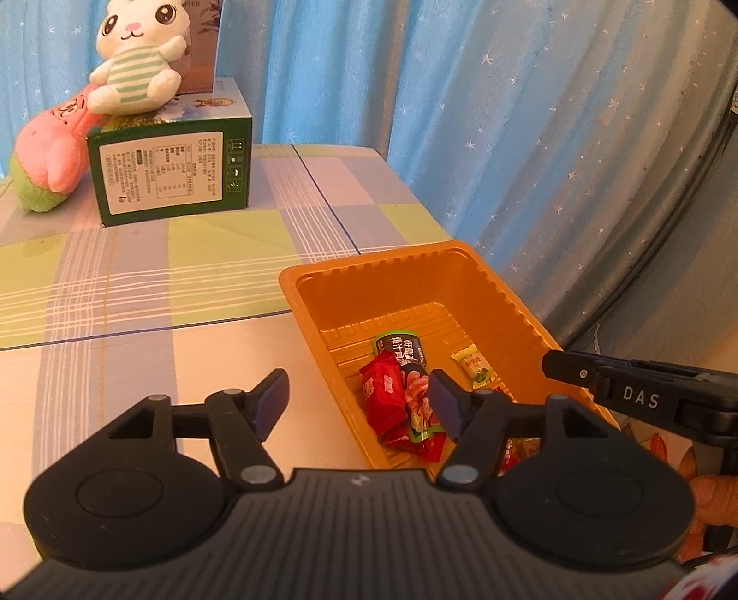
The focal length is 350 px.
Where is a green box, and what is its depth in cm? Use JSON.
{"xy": [180, 159], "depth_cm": 33.8}
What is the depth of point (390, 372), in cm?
26.4
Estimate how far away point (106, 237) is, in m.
0.33
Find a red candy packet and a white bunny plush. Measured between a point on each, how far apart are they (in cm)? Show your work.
Red candy packet: pixel (383, 390), depth ≈ 25.0 cm
White bunny plush: pixel (142, 34), depth ≈ 24.1 cm
Difference across the image ≈ 44.2 cm
Depth difference = 25.0 - 24.1 = 0.9 cm
Straight-line distance = √(difference across the image² + depth difference²) = √(44.2² + 0.9²) = 44.2 cm
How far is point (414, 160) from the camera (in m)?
0.78
